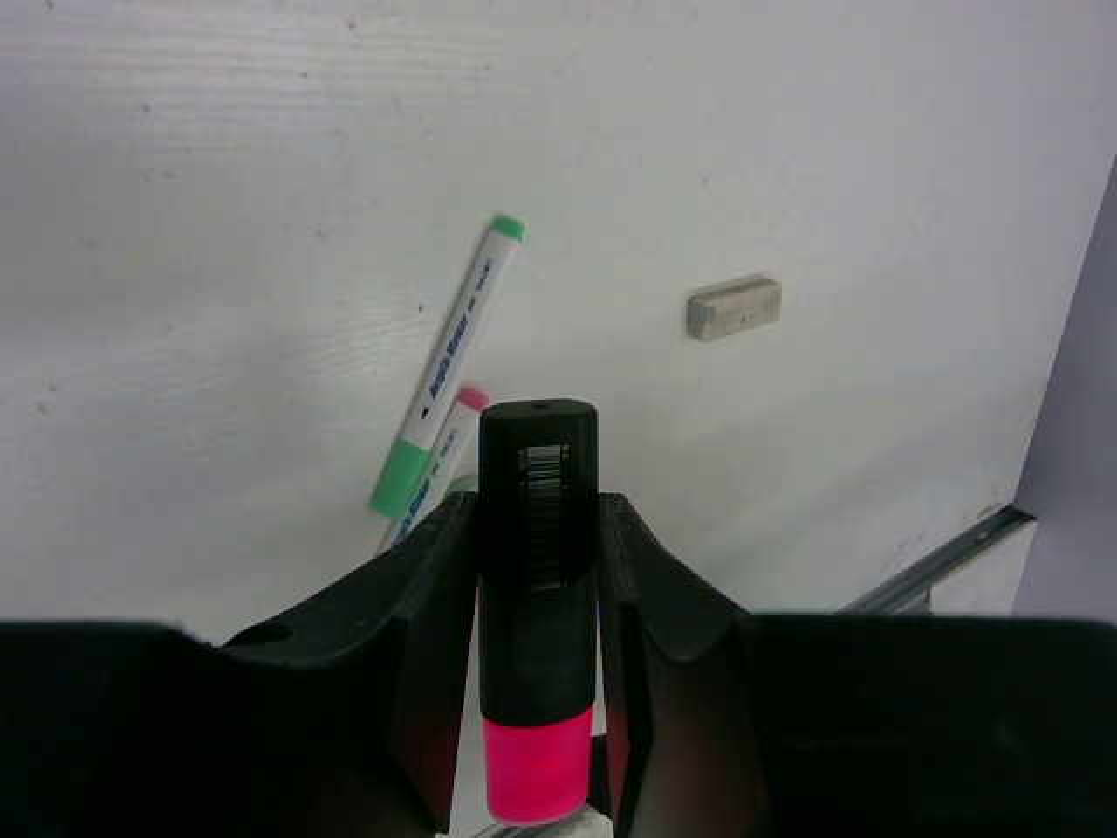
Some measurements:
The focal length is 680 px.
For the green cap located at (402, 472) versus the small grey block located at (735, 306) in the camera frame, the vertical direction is down.
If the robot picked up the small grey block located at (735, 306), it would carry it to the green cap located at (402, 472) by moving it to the left in the frame.
